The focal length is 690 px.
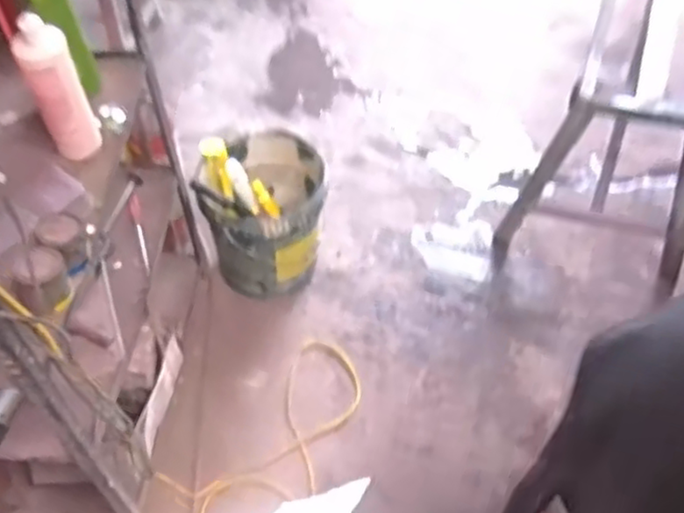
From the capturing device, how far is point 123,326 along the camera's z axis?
50.02 inches

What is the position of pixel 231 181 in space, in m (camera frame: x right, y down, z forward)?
(-0.254, -0.170, 1.570)

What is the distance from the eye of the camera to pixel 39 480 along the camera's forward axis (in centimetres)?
125.7

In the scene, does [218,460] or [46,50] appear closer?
[46,50]

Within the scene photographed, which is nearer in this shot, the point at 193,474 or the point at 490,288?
the point at 193,474

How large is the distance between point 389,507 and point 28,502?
732 millimetres

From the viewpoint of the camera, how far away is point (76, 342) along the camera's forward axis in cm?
121.6

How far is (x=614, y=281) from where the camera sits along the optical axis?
182.3 cm

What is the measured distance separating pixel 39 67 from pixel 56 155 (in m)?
0.202

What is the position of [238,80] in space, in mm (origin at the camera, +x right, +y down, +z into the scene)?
(-334, -554, 2201)

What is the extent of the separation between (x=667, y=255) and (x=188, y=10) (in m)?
1.605

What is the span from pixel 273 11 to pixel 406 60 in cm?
47.9

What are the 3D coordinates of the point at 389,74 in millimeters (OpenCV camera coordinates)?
(141, -569, 2262)

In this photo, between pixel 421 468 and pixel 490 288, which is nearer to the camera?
pixel 421 468

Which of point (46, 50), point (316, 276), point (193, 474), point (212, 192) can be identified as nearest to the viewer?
point (46, 50)

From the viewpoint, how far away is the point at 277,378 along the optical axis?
1592 millimetres

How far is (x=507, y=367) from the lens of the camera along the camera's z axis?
1.603 m

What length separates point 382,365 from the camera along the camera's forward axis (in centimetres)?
160.7

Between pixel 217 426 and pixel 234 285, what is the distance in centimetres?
35.7

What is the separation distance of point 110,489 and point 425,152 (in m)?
1.290

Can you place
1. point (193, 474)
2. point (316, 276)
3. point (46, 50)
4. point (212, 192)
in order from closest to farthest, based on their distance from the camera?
point (46, 50) < point (193, 474) < point (212, 192) < point (316, 276)

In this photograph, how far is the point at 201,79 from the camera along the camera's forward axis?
214.1cm

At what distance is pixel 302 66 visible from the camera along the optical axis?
227.3 cm
